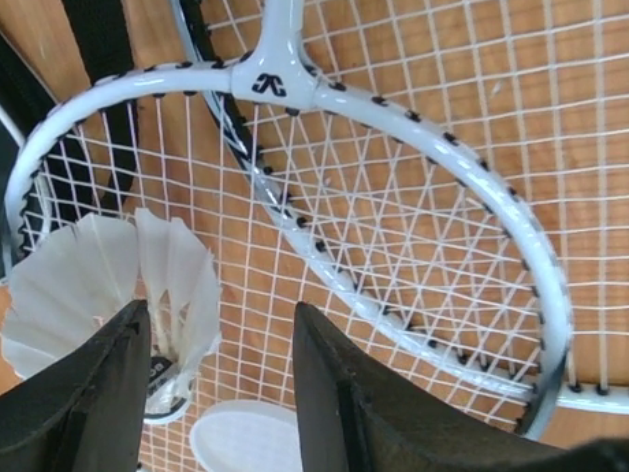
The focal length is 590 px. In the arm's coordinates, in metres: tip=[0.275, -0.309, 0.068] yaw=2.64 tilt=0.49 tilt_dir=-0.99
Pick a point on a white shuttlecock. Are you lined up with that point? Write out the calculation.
White shuttlecock: pixel (101, 256)
Where the gripper would land: (292, 209)
Offset right in the image ~ -0.048 m
Offset up in the image ~ -0.010 m
Image right, in the arm's axes = (cos(yaw), sin(yaw)) = (cos(2.64), sin(2.64)) = (-0.877, 0.481)
Image up, in the arm's axes = (-sin(yaw), cos(yaw)) = (-0.481, -0.877)
Move = offset right * image right + offset up * image up = -0.048 * (-0.877, 0.481) + (-0.010) * (-0.481, -0.877) = (0.047, -0.014) m
Goal = tip + move = (0.275, -0.309) + (0.047, -0.014) = (0.322, -0.323) m
Length of the move = sqrt(0.047**2 + (-0.014)**2) = 0.049 m
Lined up (within 0.02 m)? 0.049 >= 0.02, so no
